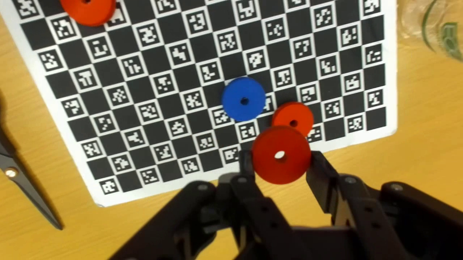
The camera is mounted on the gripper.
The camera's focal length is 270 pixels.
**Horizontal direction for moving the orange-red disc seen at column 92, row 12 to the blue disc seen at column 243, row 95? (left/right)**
right

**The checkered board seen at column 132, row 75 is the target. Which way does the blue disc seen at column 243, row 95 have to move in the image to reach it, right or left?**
left

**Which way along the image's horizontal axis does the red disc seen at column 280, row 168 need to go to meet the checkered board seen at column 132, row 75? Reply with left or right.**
left

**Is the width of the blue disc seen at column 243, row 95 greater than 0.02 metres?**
yes

